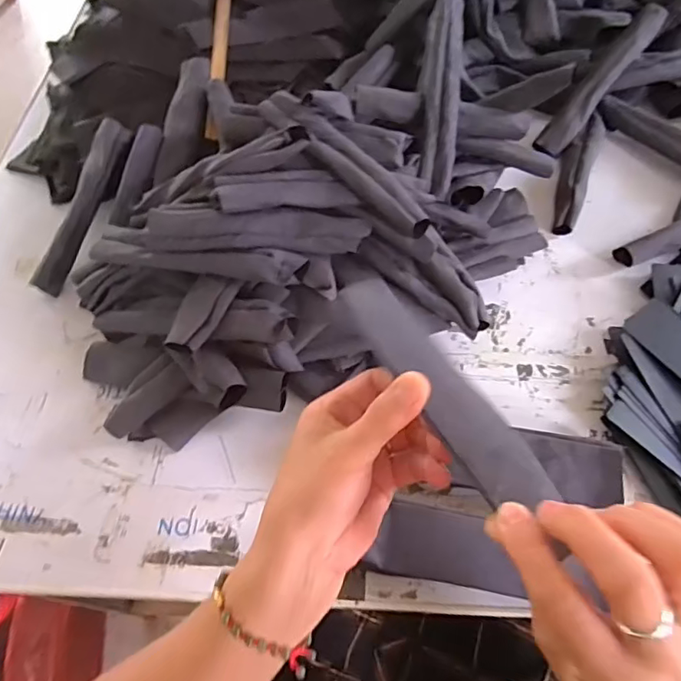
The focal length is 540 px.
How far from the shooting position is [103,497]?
1.431 feet

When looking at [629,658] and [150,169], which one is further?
[150,169]

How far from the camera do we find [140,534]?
16.60 inches

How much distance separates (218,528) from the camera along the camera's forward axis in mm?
422

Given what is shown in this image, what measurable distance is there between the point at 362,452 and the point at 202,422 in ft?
0.672

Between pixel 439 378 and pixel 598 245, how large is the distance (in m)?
0.345

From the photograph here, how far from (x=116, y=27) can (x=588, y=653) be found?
0.703 meters

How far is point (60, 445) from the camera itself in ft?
1.496

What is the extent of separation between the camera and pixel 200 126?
54.4cm

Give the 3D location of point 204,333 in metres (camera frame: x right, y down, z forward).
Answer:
(-0.111, -0.006, 0.438)

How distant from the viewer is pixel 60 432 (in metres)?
0.463

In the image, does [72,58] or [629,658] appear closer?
[629,658]

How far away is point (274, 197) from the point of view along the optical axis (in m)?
0.443

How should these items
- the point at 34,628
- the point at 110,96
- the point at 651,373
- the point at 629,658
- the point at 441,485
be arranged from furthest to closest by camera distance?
the point at 34,628 → the point at 110,96 → the point at 651,373 → the point at 441,485 → the point at 629,658

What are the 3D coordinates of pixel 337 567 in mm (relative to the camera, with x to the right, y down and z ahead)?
(-2, 126, 304)

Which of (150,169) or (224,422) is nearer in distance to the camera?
(224,422)

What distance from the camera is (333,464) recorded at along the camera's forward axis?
0.288 m

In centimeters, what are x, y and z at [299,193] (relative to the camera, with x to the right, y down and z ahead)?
(-3.4, -12.3, 44.6)

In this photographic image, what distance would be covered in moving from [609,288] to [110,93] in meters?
0.563

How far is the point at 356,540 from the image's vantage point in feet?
1.016

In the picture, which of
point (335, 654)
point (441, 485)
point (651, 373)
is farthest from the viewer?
point (335, 654)

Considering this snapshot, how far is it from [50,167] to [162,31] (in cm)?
19.5

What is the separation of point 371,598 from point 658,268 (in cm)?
40.5
